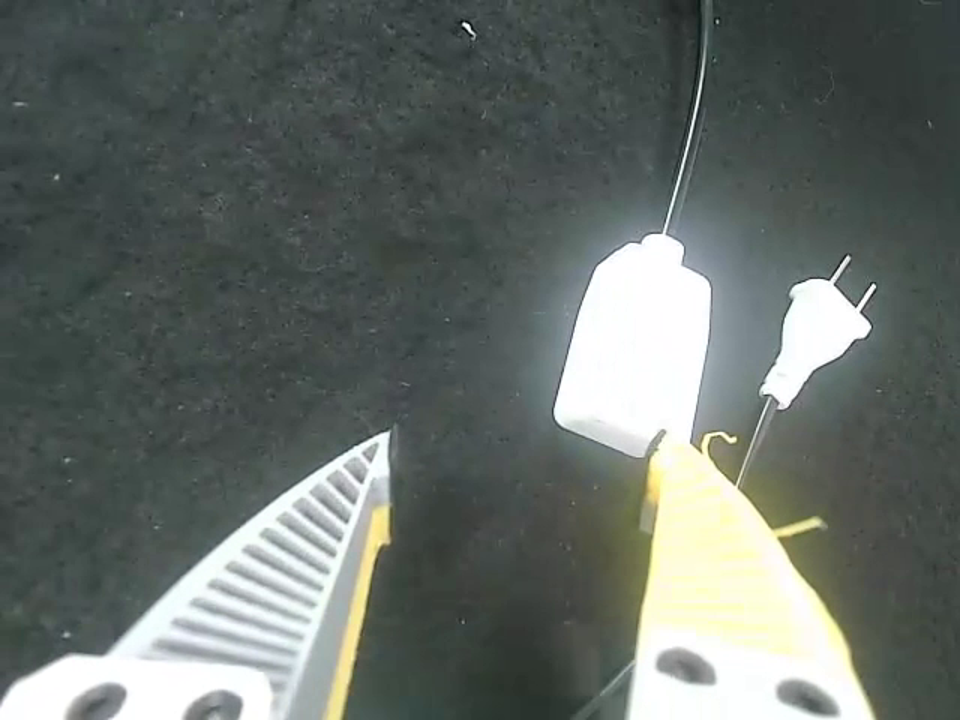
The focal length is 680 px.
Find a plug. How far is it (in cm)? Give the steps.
Pixel: (825, 323)
Edges: (789, 307), (836, 359)
Apparent size = √((836 - 789)² + (359 - 307)²) = 70 px
Actual size ≈ 2.1 cm
Distance = focal length · actual size / apparent size = 680 · 2.1 / 70 = 20.4 cm
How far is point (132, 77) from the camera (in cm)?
16.2
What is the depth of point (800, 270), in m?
0.22
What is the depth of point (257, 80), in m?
0.17
